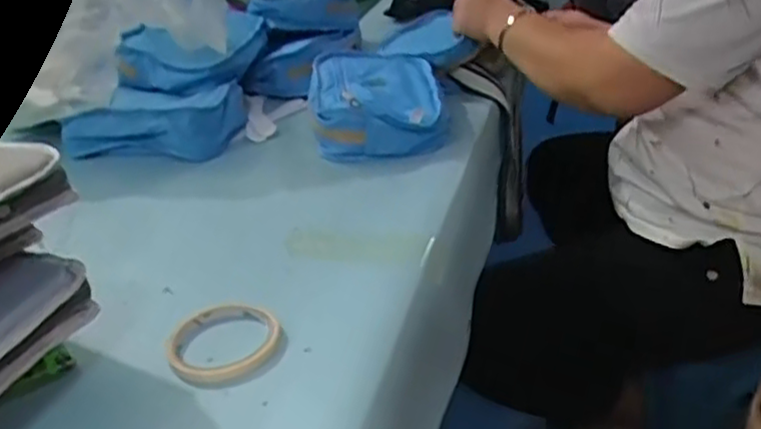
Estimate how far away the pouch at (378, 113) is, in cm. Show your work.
Edge pixels: (309, 107), (444, 107)
Real span: about 17.0 cm
Apparent span = 444 - 309 = 135 px
Focal length: about 690 px
Depth = focal length * real span / apparent span = 690 * 17.0 / 135 = 86.9 cm
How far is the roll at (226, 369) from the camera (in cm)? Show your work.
Edge pixels: (171, 369), (275, 317)
Real span: about 9.5 cm
Apparent span = sqrt((275 - 171)^2 + (369 - 317)^2) = 116 px
Depth = focal length * real span / apparent span = 690 * 9.5 / 116 = 56.5 cm
